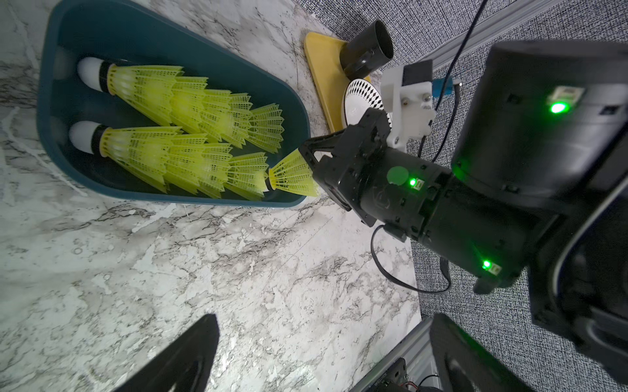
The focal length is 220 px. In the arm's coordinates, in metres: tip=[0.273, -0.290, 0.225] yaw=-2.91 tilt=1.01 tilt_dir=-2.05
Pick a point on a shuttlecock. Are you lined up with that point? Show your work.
Shuttlecock: pixel (138, 147)
Where the gripper would land if lowered vertically: (180, 282)
Error right in the picture: about -0.057 m
Error up in the picture: about 0.116 m
Picture right, in the arm's axes = (cos(yaw), sin(yaw)) = (cos(-2.91), sin(-2.91)) = (-0.973, -0.230)
Picture up, in the arm's axes = (-sin(yaw), cos(yaw)) = (0.230, -0.973)
Move = error right * picture right + error up * picture up = -0.057 * (-0.973, -0.230) + 0.116 * (0.230, -0.973) = (0.082, -0.100) m
Goal = tip + move = (0.273, -0.290) + (0.082, -0.100) = (0.355, -0.390) m
Distance to move = sqrt(0.082^2 + (-0.100)^2) = 0.129 m
Lined up (within 0.02 m)? 0.129 >= 0.02, so no
